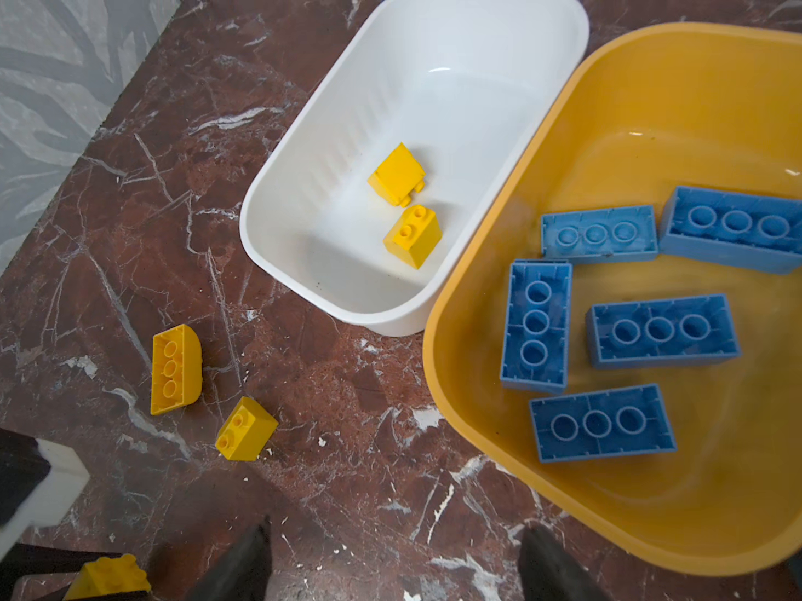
If my eyes are on the yellow brick @ 244,434 and I'm where the camera is, should I glance right or left to spot the chunky yellow lego @ 397,179?
Right.

If this photo were placed immediately to the right of another photo, would the yellow tub @ 704,105 be closer to the join than to this photo's outer edge?
No.

If the yellow brick @ 244,434 were dragged vertically to the bottom of the photo, would the bottom-right quarter contain it?
No.

